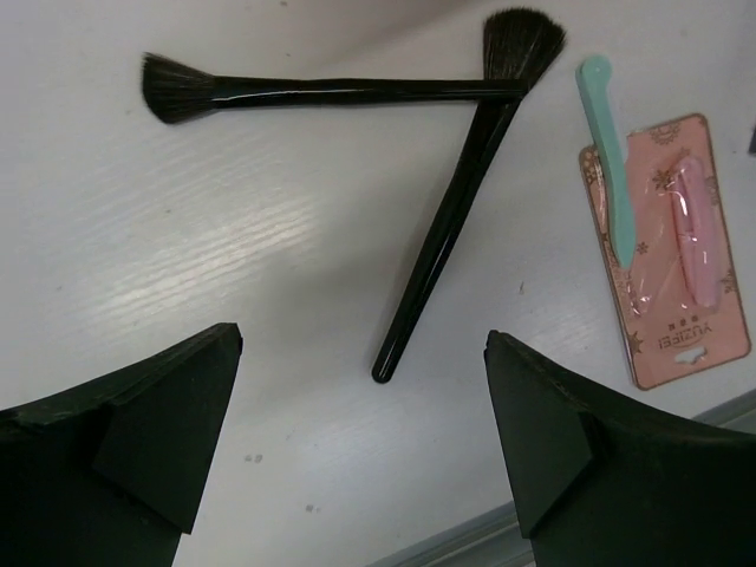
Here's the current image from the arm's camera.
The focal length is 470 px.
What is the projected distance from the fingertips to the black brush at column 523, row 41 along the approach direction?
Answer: 14.9 centimeters
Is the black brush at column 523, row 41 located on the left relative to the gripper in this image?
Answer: Nope
